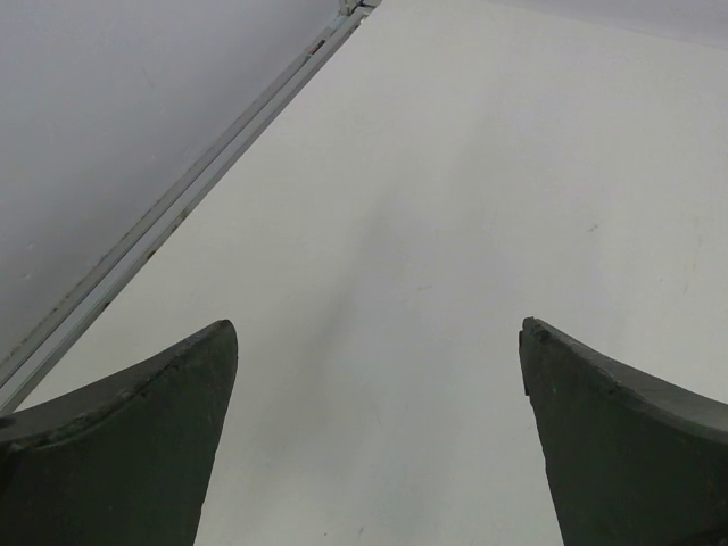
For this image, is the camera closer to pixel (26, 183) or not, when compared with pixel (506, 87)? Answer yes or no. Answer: yes
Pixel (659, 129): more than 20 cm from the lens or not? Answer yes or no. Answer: yes
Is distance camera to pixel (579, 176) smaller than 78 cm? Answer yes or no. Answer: yes
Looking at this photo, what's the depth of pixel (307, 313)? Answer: 27.1 cm
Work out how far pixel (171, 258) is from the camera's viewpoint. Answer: 29.9 cm
